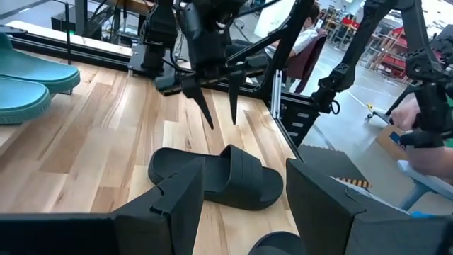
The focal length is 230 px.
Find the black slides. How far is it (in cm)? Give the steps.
Position in the image: (220, 178)
Opposite edges: (209, 201), (223, 149)
Apparent span = sqrt((223 - 209)^2 + (201 - 149)^2) = 54 px
Physical span ≈ 10.2 cm
Depth = focal length * physical span / apparent span = 230 * 10.2 / 54 = 43.4 cm
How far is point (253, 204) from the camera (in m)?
0.391
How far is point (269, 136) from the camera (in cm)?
62.9
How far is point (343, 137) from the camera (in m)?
3.243
